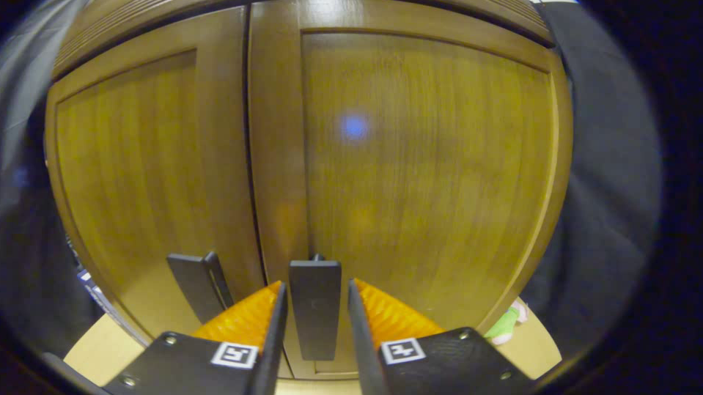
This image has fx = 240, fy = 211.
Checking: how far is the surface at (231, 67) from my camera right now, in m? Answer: about 0.104 m
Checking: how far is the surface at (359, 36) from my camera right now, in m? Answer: about 0.107 m
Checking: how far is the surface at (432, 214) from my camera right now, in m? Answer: about 0.157 m
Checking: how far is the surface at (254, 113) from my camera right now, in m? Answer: about 0.117 m
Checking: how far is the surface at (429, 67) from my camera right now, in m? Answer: about 0.118 m
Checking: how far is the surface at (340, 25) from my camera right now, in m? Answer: about 0.102 m
